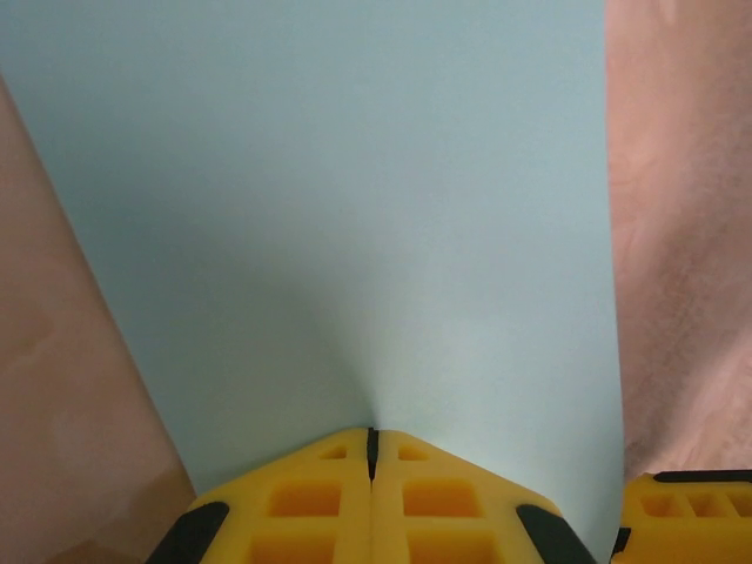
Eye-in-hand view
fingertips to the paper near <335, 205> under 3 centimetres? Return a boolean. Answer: False
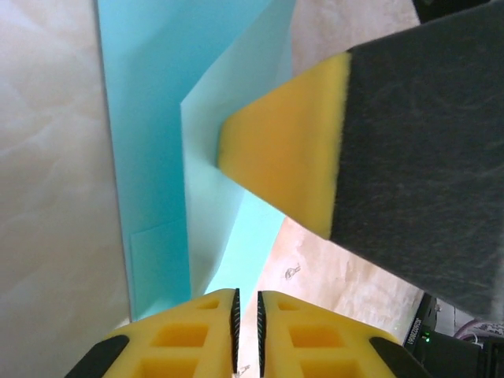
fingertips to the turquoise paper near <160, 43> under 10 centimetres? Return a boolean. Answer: True
